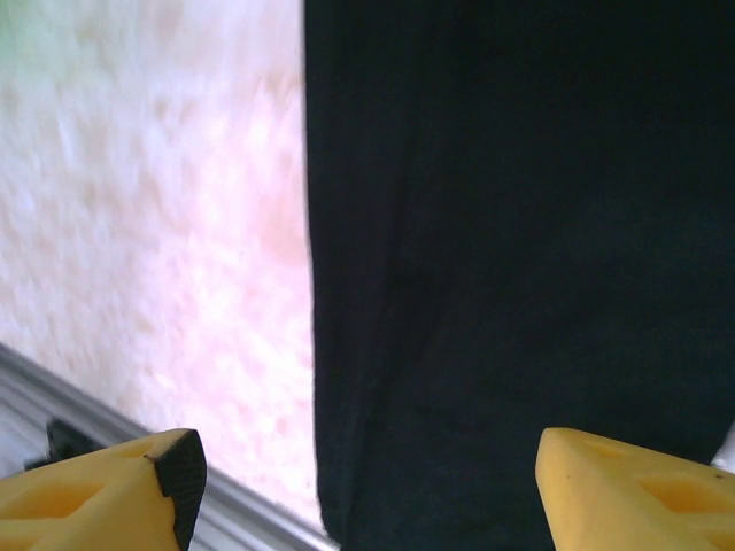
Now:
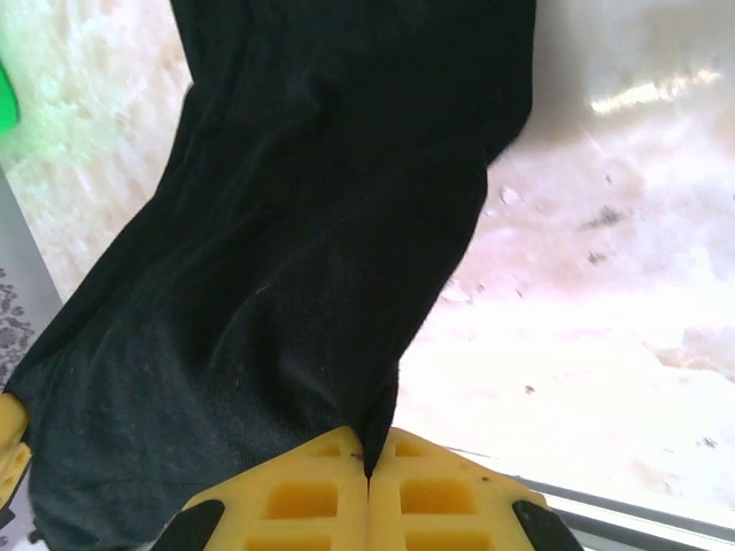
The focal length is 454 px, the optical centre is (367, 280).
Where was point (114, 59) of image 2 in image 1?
[188, 35]
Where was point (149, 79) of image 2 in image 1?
[236, 87]
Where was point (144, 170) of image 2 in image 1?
[175, 175]
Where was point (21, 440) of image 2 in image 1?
moved
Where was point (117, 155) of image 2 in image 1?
[139, 139]
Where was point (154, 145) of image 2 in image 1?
[206, 158]
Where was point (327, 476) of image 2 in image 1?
on the gripper
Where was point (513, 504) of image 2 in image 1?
on the gripper
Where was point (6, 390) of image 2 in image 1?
moved
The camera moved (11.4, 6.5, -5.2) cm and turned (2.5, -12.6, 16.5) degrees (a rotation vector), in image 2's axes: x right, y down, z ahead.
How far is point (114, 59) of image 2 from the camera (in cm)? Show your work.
In image 1: (188, 35)
Lens distortion: small
With the camera's turn undone = (188, 35) rotated by (-2.5, 12.6, -16.5) degrees = (244, 118)
Parallax in x = 244 − 114 = 130 px
Pixels from centre = 244 − 367 = -123 px
Depth = (focal length × move right − pixels from centre × move ahead) ÷ parallax = (454 × 11.4 − (-123) × (-5.2)) ÷ 130 = (5175.6 − 639.6) ÷ 130 = 4536 ÷ 130 = 34.9 cm
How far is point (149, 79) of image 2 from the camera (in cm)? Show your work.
In image 1: (236, 87)
Lens distortion: small
With the camera's turn undone = (236, 87) rotated by (-2.5, 12.6, -16.5) degrees = (296, 147)
Parallax in x = 296 − 149 = 147 px
Pixels from centre = 296 − 367 = -71 px
Depth = (focal length × move right − pixels from centre × move ahead) ÷ parallax = (454 × 11.4 − (-71) × (-5.2)) ÷ 147 = (5175.6 − 369.2) ÷ 147 = 4806.4 ÷ 147 = 32.7 cm
